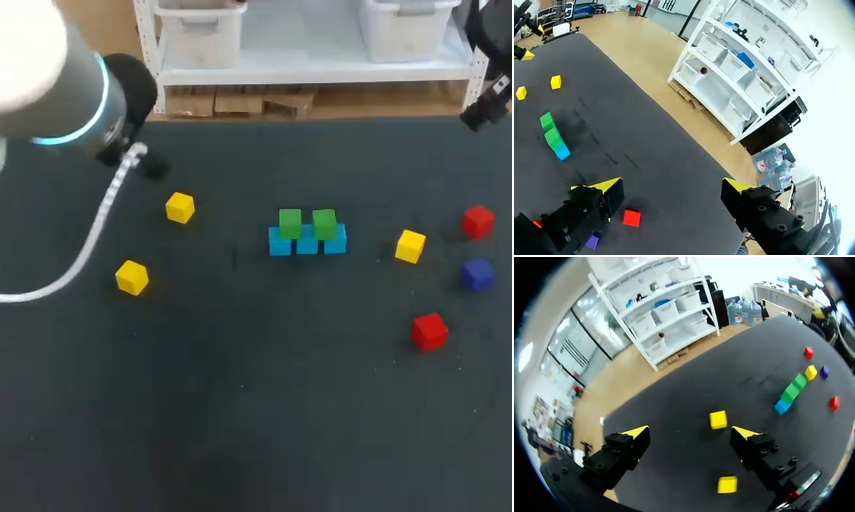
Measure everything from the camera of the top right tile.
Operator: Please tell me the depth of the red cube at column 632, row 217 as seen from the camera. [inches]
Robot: 7.9
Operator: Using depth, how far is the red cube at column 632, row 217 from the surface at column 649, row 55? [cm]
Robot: 207.8
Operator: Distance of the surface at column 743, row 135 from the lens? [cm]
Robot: 142.5
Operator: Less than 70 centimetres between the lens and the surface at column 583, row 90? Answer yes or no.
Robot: yes
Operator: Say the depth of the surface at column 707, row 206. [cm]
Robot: 31.4
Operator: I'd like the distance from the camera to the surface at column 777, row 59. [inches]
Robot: 43.7
